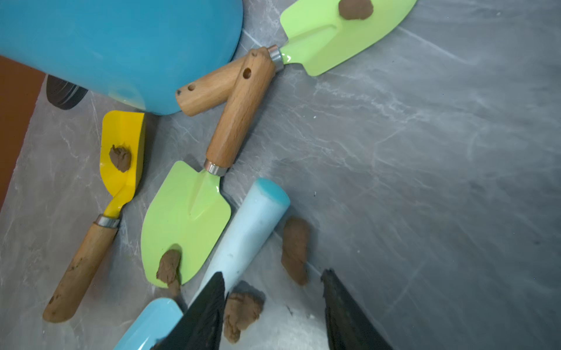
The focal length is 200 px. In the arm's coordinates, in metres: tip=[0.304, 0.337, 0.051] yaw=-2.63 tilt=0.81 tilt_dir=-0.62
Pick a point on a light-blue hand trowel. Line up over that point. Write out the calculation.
Light-blue hand trowel: pixel (242, 233)
Where the gripper would land: (296, 269)
Error right in the image: about -0.028 m
Error up in the image: about 0.020 m
Image right, in the arm's axes = (cos(yaw), sin(yaw)) = (cos(-2.63), sin(-2.63)) = (-0.872, -0.490)
Image up, in the arm's axes = (-sin(yaw), cos(yaw)) = (0.490, -0.872)
Move = error right * image right + error up * image up = -0.028 * (-0.872, -0.490) + 0.020 * (0.490, -0.872) = (0.034, -0.004) m
Target = tip + move = (0.304, 0.337) + (0.034, -0.004) = (0.338, 0.333) m
Length of the move = sqrt(0.034^2 + (-0.004)^2) = 0.034 m
Lined up before the move (within 0.02 m)? 0.034 >= 0.02, so no
